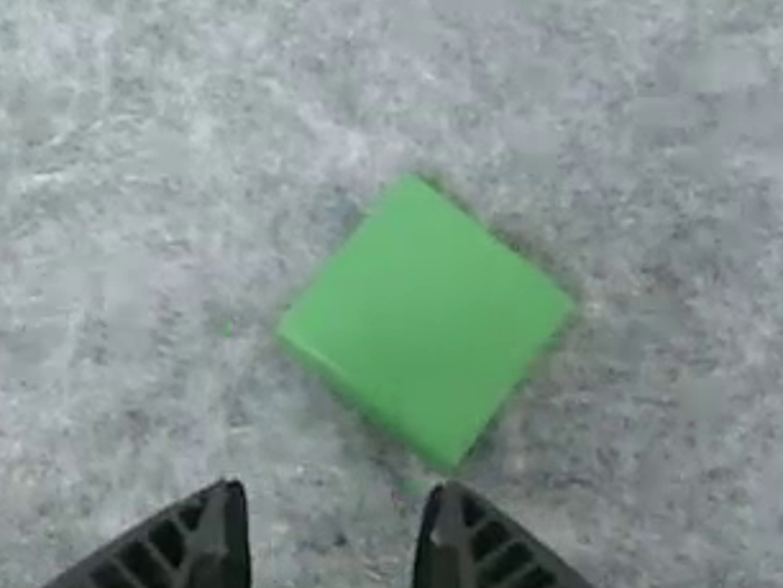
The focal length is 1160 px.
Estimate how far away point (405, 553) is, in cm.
18.7
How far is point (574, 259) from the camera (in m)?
0.198
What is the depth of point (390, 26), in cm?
20.7
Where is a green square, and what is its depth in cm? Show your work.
Position in the image: (420, 318)
Edges: (336, 250), (513, 389)
Apparent size = sqrt((513 - 336)^2 + (389 - 250)^2) = 225 px
True size: about 3.6 cm
Depth = focal length * true size / apparent size = 1160 * 3.6 / 225 = 18.6 cm
